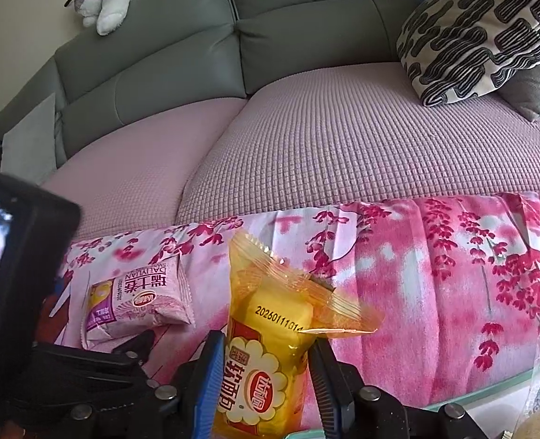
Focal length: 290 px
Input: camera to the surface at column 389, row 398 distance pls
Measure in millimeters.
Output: 65 mm from the camera.
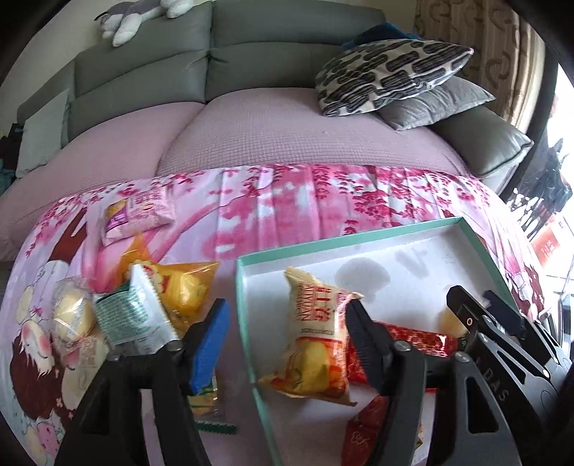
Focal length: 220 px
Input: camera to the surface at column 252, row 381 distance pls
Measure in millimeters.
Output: 121 mm from the camera.
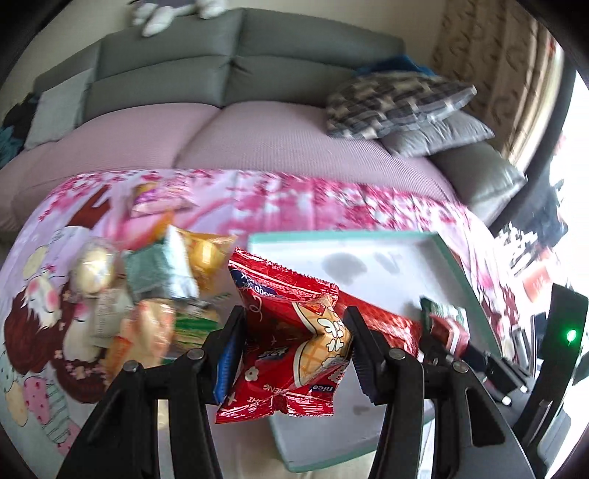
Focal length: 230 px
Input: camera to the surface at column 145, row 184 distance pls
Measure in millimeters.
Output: 261 mm from the camera.
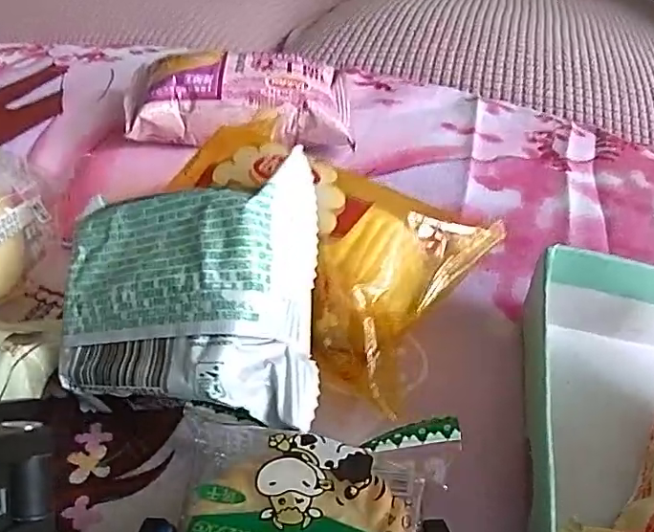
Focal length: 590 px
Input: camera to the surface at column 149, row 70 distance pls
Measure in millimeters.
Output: 264 mm from the camera.
